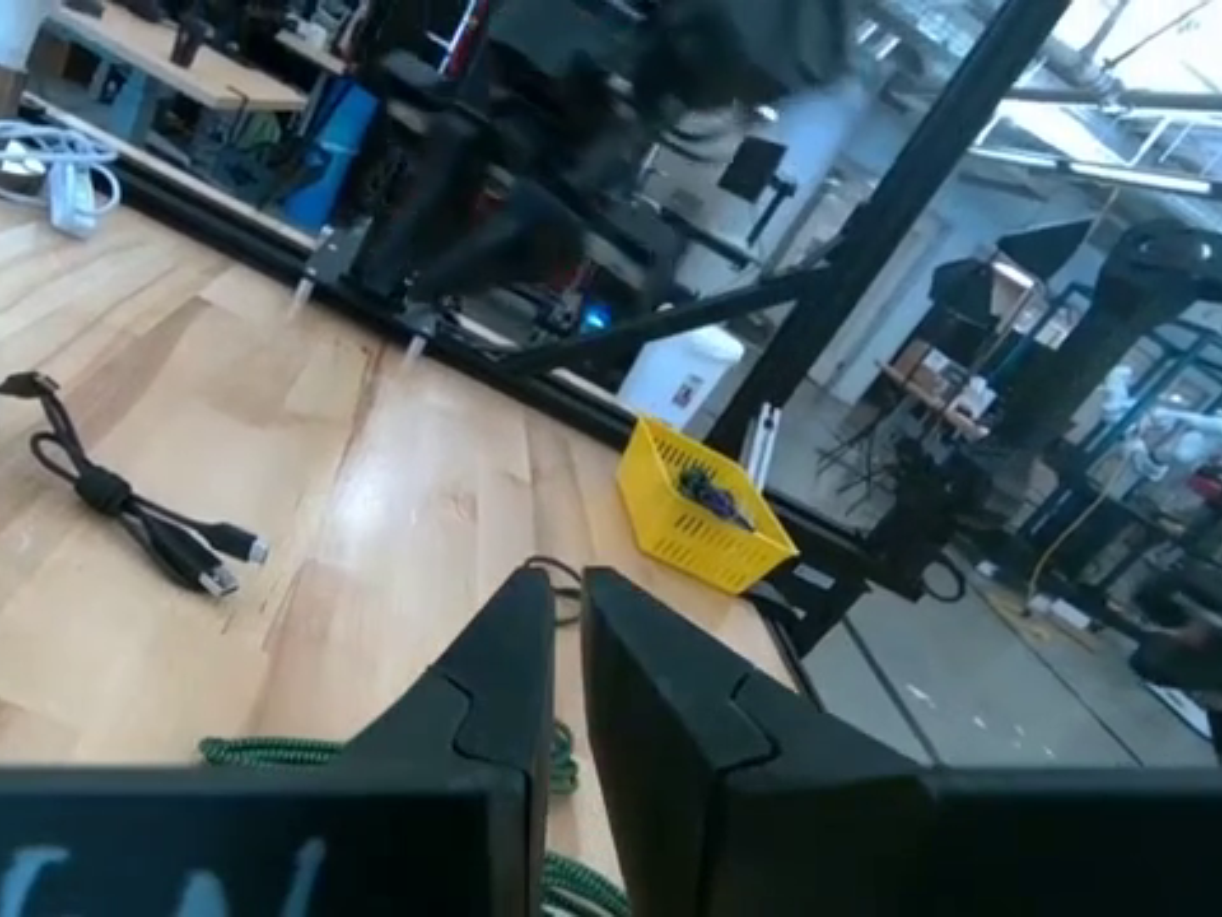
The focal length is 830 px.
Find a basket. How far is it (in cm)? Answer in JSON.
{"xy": [706, 546], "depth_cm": 59.9}
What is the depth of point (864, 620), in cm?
337.2
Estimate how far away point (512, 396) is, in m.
0.76
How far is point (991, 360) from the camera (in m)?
4.07
